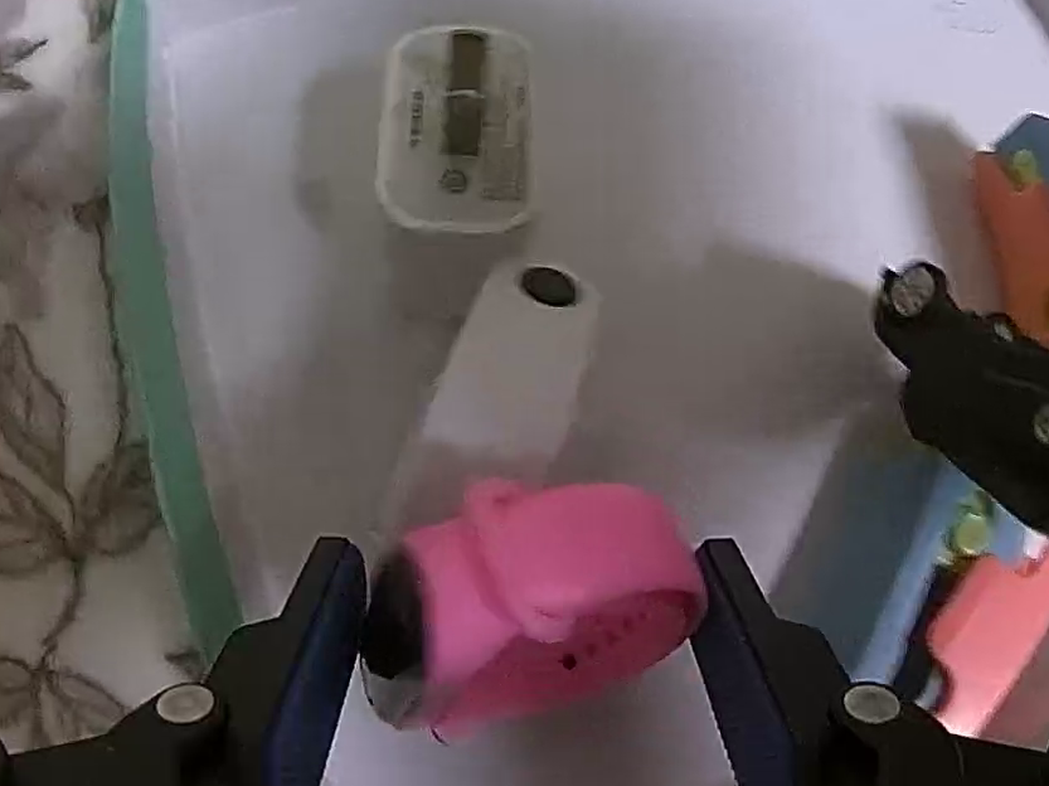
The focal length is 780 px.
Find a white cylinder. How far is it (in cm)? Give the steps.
Pixel: (511, 363)
Edges: (436, 379), (567, 435)
Apparent size = √((567 − 436)² + (435 − 379)²) = 142 px
Actual size ≈ 1.9 cm
Depth = focal length × actual size / apparent size = 780 × 1.9 / 142 = 10.4 cm
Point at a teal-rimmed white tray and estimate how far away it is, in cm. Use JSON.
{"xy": [139, 151], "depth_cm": 14.1}
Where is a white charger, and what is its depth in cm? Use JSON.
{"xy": [460, 130], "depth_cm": 12.2}
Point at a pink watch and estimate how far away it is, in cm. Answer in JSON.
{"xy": [538, 601], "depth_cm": 8.7}
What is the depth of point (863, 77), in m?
0.188
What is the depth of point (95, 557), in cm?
13.8
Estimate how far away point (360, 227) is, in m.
0.161
